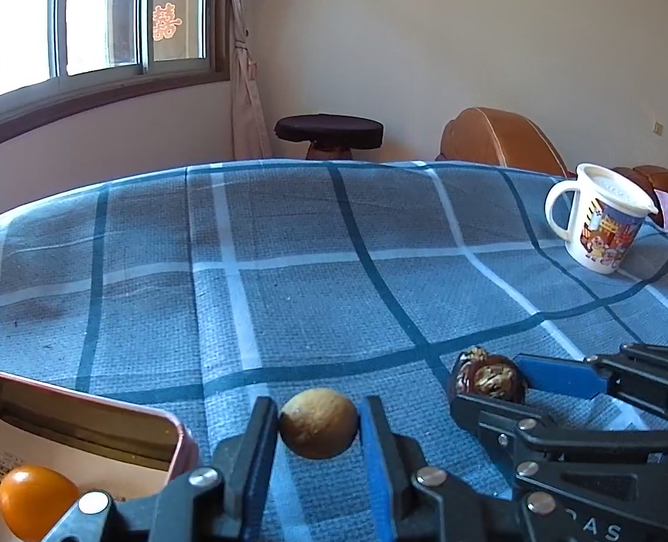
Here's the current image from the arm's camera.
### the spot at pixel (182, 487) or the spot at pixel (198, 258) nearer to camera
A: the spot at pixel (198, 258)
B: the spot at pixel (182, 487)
B

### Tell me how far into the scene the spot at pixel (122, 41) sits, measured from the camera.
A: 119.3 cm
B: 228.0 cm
A

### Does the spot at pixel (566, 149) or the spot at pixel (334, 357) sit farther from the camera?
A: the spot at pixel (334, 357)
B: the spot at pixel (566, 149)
B

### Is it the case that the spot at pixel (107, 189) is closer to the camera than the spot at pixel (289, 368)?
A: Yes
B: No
B

